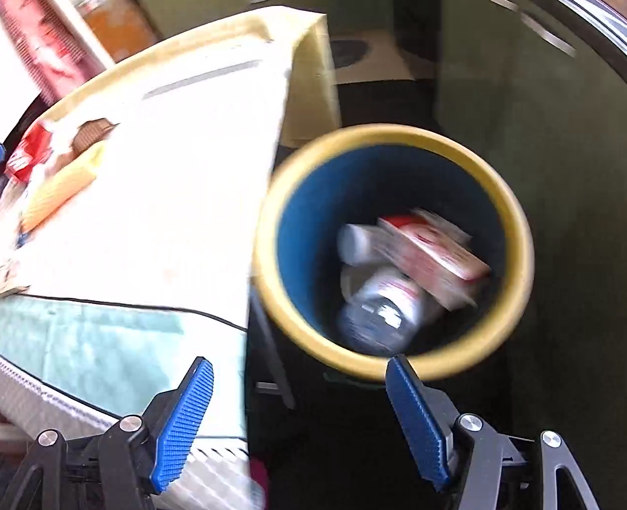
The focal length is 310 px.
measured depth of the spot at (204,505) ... 13.3 cm.
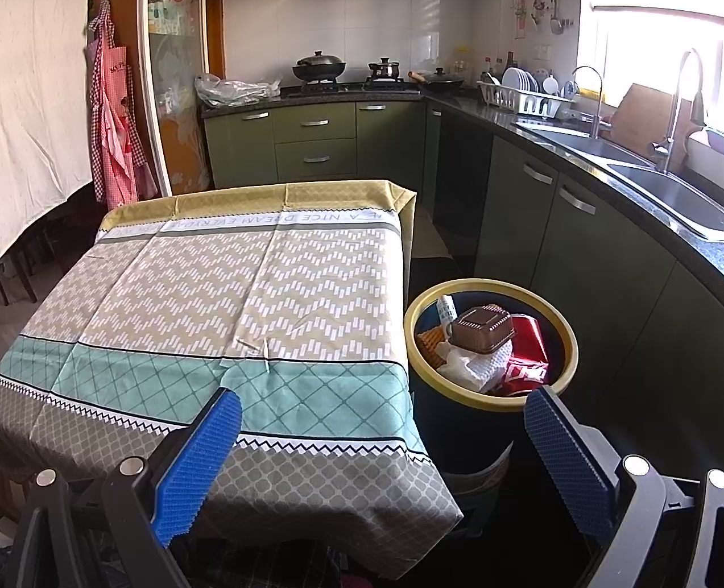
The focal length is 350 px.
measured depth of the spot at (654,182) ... 70.8 cm.
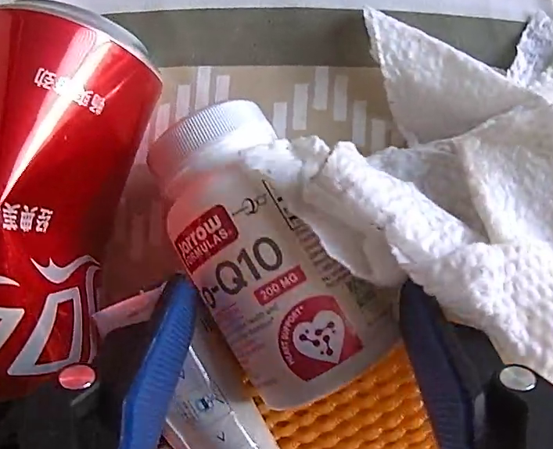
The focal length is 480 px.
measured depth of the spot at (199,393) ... 12.1 cm.
